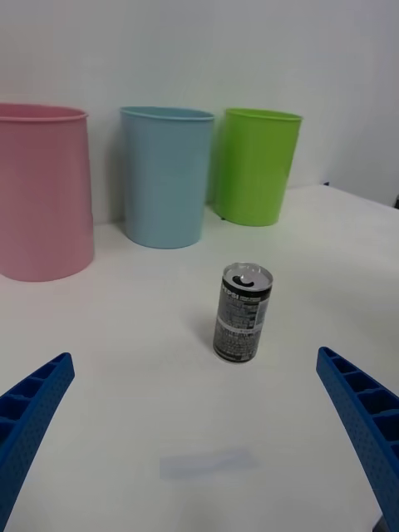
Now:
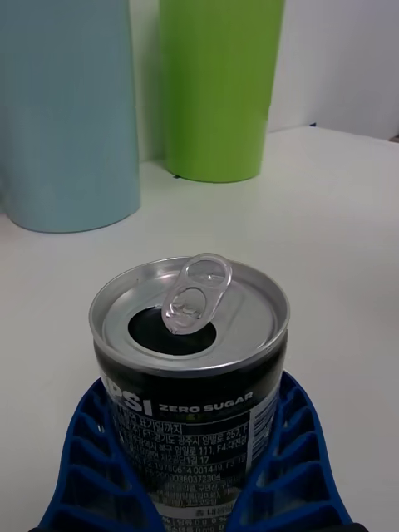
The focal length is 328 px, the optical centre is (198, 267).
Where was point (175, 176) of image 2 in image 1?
[222, 218]
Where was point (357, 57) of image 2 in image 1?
[365, 136]
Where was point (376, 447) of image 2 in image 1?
[304, 346]
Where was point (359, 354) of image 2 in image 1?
[309, 318]
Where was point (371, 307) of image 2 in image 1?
[323, 301]
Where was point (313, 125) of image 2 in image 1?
[327, 184]
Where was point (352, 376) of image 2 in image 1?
[302, 325]
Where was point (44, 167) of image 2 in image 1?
[158, 213]
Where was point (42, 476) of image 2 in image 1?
[174, 339]
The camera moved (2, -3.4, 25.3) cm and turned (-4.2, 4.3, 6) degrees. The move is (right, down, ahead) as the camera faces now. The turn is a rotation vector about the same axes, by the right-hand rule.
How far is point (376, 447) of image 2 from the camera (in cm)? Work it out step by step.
Match in image 1: (304, 346)
Lens distortion: small
Without the rotation = (304, 346) rotated by (4.2, -4.3, -6) degrees = (282, 310)
Shift in y = 310 - 447 = -137 px
Pixels from centre = 310 - 267 = 43 px
Depth = (focal length × move down - pixels from centre × move ahead) / shift = (328 × (-3.4) - 43 × 25.3) / (-137) = (-1115.2 - 1087.9) / (-137) = -2203.1 / (-137) = 16.1 cm
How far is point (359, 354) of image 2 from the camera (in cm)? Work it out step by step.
Match in image 1: (309, 318)
Lens distortion: small
Without the rotation = (309, 318) rotated by (4.2, -4.3, -6) degrees = (285, 283)
Shift in x = 285 - 359 = -74 px
Pixels from centre = 285 - 198 = 87 px
Depth = (focal length × move right - pixels from centre × move ahead) / shift = (328 × 2 - 87 × 25.3) / (-74) = (656 - 2201.1) / (-74) = -1545.1 / (-74) = 20.9 cm
